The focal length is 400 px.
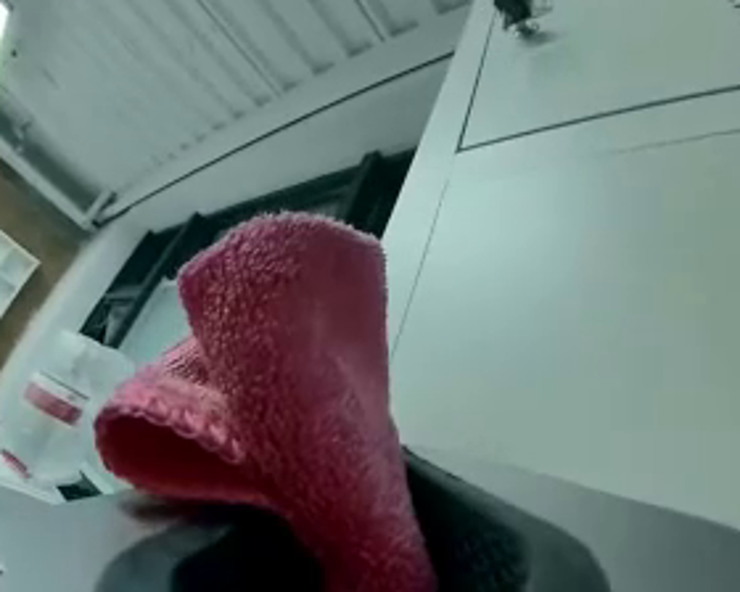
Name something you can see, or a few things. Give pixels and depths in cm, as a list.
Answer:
- red cloth (305,484): 6.3 cm

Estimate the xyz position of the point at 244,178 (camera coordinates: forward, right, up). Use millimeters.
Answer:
(2316, -773, 712)

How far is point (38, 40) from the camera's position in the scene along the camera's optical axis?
1.971 m

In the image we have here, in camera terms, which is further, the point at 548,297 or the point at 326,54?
the point at 326,54

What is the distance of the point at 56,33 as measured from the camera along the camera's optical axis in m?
1.882

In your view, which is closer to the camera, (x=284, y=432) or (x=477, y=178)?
(x=284, y=432)

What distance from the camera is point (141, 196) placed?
2.998 metres

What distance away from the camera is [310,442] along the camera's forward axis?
2.51 inches

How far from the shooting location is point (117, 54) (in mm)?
1955

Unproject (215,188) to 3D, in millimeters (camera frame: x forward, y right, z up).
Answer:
(2524, -1045, 708)

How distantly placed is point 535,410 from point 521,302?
41 millimetres

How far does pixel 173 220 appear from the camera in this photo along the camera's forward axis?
122.78 inches

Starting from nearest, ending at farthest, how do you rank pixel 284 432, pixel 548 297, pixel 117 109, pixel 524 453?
pixel 284 432
pixel 524 453
pixel 548 297
pixel 117 109

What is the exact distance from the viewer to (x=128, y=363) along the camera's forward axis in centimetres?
123.5

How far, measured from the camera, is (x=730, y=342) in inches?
3.58

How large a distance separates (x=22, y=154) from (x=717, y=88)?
15.256ft

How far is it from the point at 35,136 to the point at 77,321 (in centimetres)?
194.0

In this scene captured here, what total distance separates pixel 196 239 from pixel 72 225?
6.469ft
